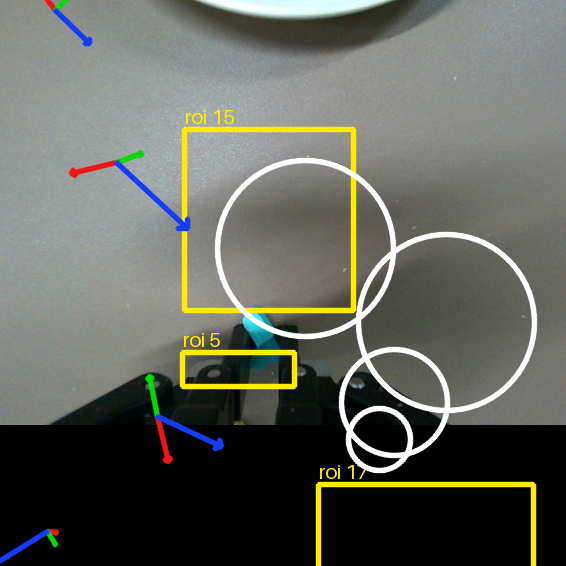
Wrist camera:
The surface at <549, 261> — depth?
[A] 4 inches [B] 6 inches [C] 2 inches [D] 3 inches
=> [B]
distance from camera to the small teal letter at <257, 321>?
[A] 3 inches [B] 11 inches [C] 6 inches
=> [C]
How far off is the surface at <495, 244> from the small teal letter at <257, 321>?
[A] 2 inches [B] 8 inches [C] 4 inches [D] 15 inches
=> [C]
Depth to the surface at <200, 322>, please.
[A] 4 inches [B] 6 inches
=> [B]
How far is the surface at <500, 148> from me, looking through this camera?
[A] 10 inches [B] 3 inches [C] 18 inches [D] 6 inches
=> [D]
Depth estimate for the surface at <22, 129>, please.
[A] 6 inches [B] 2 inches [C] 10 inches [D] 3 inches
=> [A]
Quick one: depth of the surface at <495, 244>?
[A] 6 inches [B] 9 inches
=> [A]
